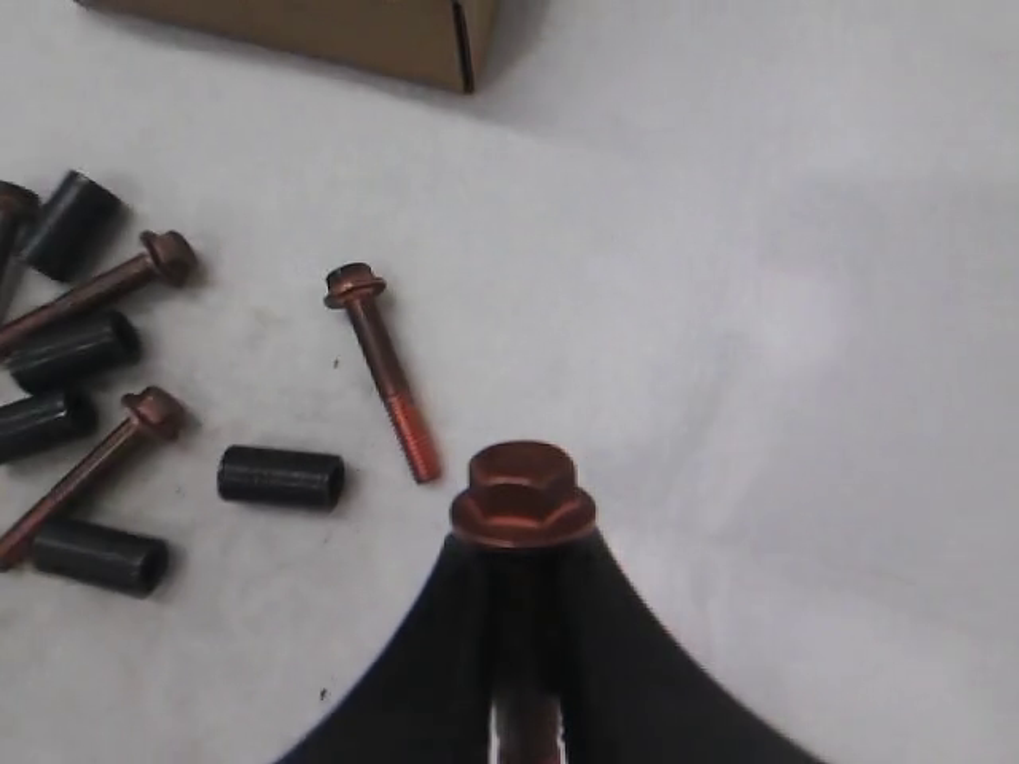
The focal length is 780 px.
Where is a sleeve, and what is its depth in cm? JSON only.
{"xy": [281, 478], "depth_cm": 22.5}
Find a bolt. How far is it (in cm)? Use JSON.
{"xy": [523, 491], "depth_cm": 9.9}
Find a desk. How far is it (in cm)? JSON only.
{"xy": [763, 319], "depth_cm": 24.6}
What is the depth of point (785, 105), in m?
0.261
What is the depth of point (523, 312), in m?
0.249
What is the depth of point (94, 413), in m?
0.242
